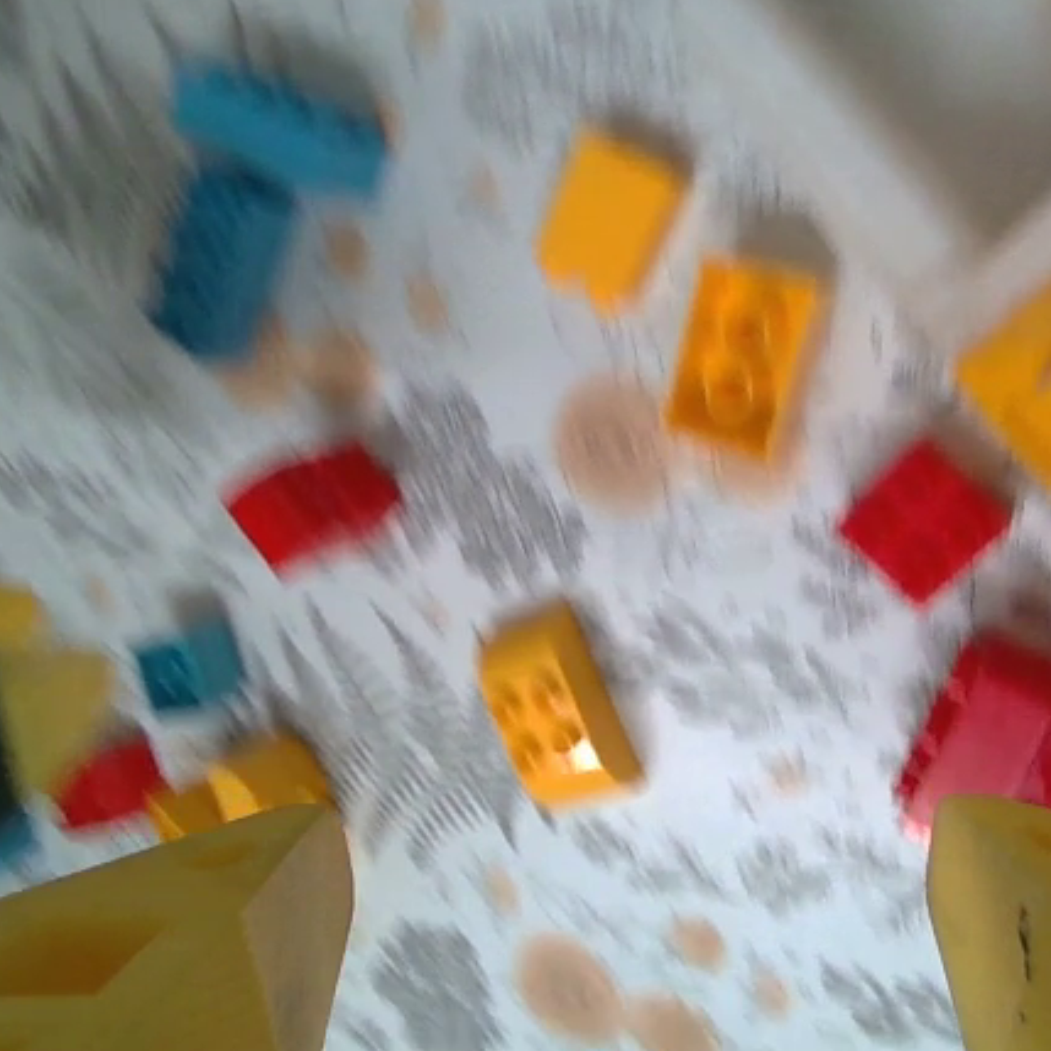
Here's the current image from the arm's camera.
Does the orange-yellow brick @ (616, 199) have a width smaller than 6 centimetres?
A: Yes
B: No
A
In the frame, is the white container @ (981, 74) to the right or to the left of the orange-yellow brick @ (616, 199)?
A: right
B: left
A
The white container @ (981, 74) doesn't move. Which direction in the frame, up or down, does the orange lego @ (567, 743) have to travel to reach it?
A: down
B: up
B
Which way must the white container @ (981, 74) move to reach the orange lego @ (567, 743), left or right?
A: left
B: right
A
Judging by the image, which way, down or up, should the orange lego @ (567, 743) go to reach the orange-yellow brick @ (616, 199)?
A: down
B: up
B
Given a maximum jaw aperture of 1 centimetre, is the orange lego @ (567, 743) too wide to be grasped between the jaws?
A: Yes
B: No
A
